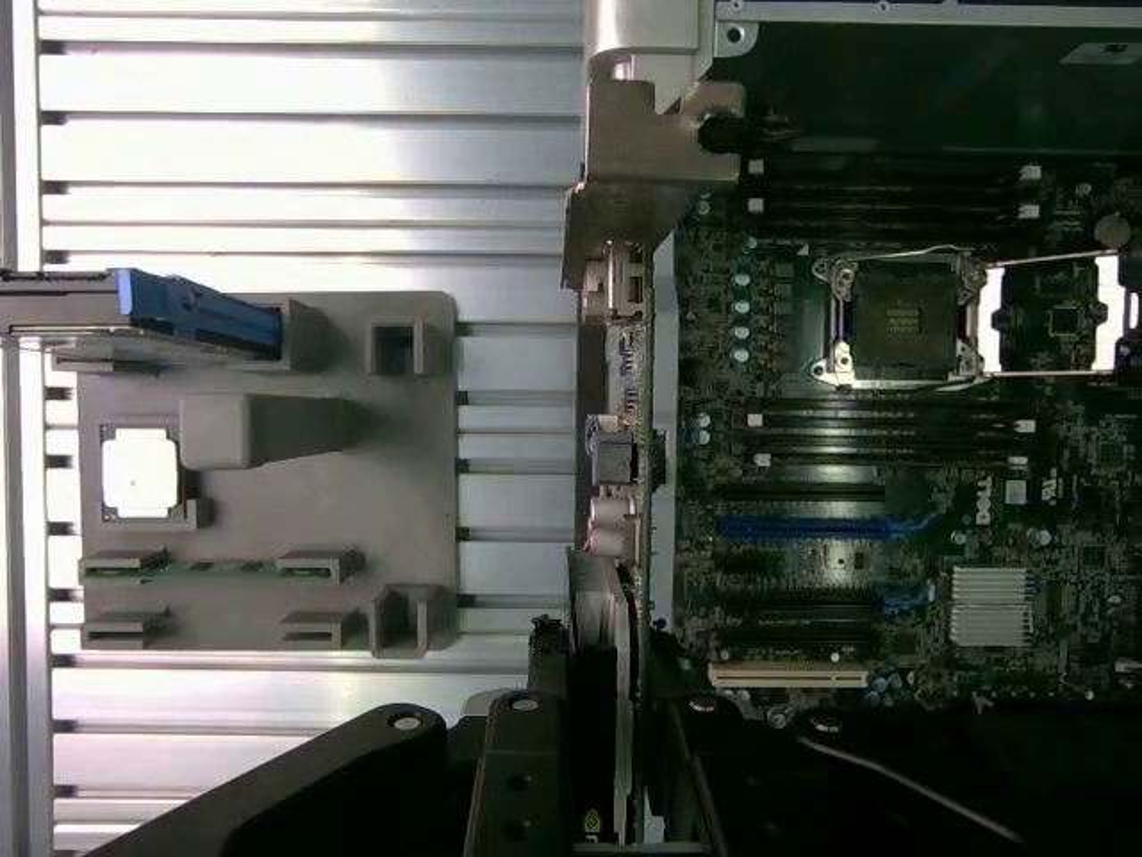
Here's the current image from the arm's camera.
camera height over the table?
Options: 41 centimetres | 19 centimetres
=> 41 centimetres
